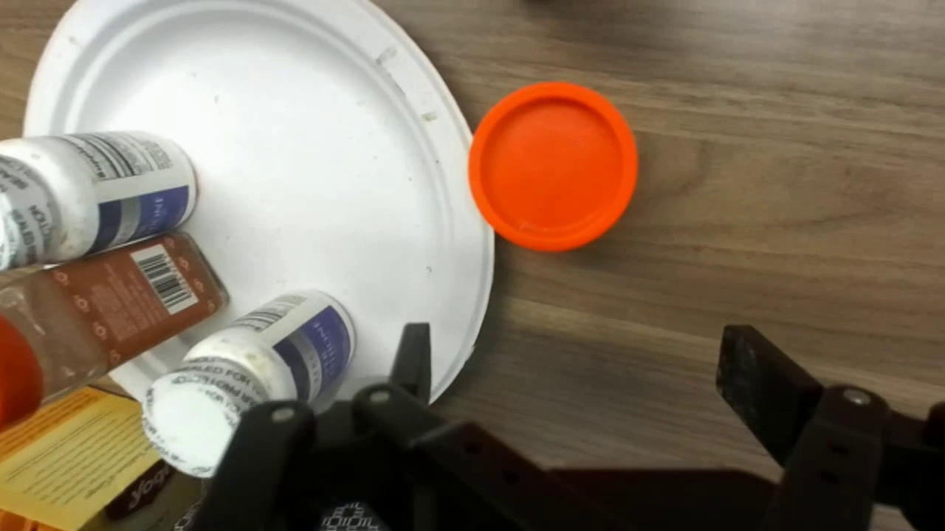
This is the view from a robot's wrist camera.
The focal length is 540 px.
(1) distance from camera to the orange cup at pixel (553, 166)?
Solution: 169 mm
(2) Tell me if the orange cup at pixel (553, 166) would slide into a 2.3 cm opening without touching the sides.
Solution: no
